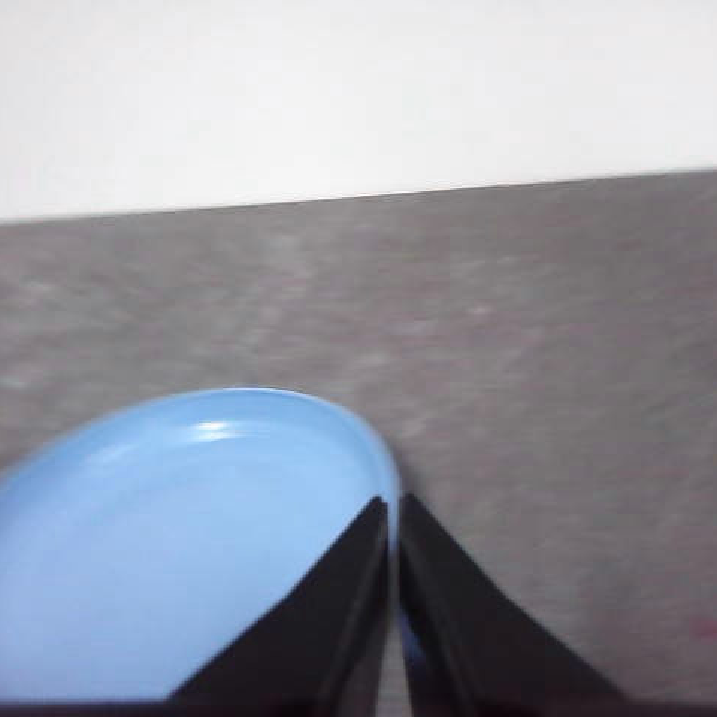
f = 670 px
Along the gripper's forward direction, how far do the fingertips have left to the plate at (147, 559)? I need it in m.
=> 0.148 m
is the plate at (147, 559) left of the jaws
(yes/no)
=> yes
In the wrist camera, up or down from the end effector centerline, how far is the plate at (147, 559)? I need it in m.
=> 0.124 m down
